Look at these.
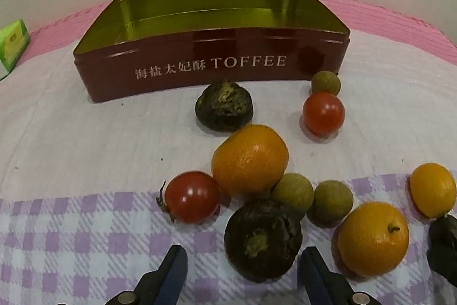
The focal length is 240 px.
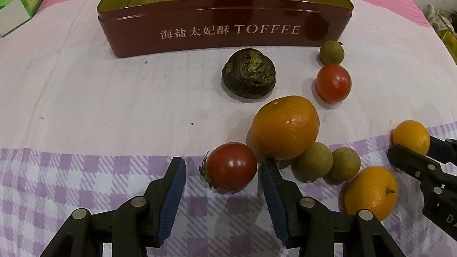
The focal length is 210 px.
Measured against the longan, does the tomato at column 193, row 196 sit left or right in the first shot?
Left.
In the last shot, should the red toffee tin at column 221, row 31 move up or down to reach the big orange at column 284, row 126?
Down.
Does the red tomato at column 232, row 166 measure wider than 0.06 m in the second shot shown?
No.
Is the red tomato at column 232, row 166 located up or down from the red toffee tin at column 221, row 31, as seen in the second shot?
Down.
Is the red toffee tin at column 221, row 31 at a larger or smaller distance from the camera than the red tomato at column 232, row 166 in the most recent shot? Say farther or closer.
Farther.
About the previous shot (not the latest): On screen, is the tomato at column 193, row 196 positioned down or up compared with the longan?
Down.
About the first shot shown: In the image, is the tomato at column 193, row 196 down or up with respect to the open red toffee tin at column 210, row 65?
Down.
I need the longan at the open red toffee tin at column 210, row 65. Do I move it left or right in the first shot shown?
Left.
